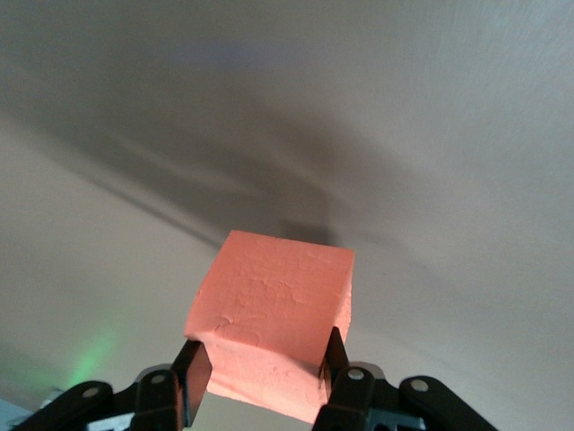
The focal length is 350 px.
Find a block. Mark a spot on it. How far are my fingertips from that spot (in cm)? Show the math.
Where the fingertips would meet: at (266, 343), depth ≈ 16.4 cm
Block: at (272, 296), depth ≈ 15.1 cm
Ahead = object depth - fingertip depth = 15.1 - 16.4 = -1.3 cm
Right of the fingertips ≈ 0.3 cm
Down from the fingertips ≈ -2.5 cm
Straight-line distance = sqrt(ahead^2 + right^2 + down^2) = sqrt((-1.3)^2 + 0.3^2 + (-2.5)^2) = 2.8 cm
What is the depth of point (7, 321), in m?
0.40
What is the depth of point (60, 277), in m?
0.31
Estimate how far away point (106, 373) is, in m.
0.43
